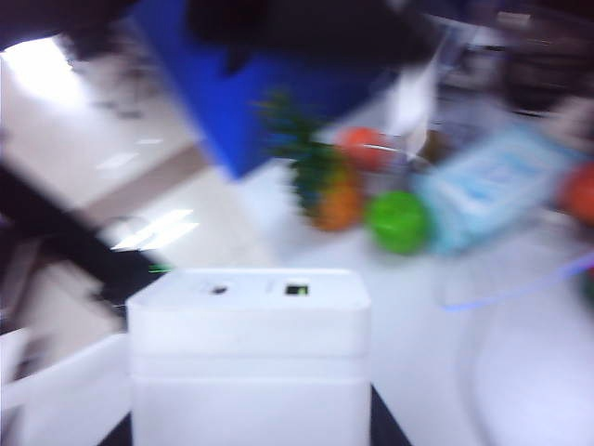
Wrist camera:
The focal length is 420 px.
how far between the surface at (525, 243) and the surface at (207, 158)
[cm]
182.5

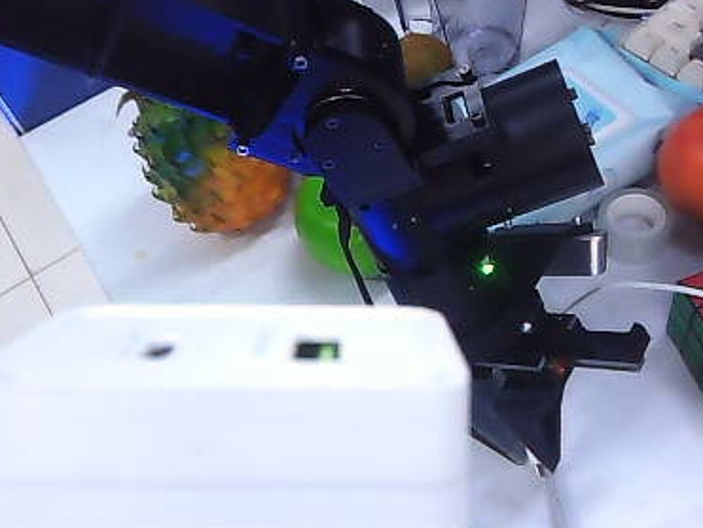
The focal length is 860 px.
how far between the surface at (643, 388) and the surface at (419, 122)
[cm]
25.4

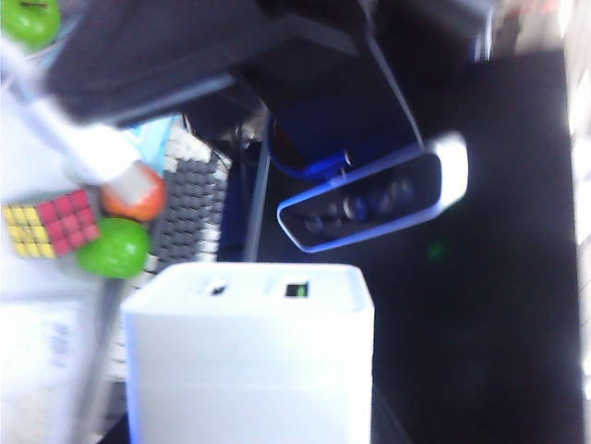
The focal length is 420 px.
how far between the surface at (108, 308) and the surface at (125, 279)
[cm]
4.3

